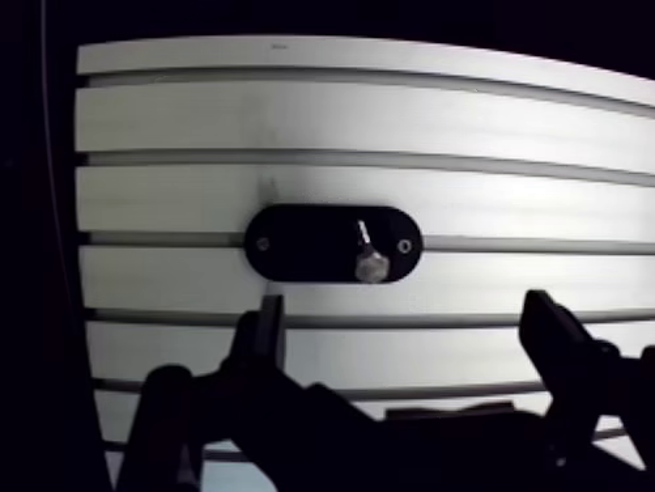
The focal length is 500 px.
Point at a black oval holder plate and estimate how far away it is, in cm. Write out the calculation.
Pixel: (303, 247)
Endpoints: (243, 242), (422, 245)
Size in the image = √((422 − 243)² + (245 − 242)²) = 179 px
Actual size ≈ 10.4 cm
Depth = focal length × actual size ÷ size in the image = 500 × 10.4 ÷ 179 = 29.1 cm
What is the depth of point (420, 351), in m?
0.312
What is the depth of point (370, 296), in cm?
30.5
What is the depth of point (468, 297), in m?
0.308
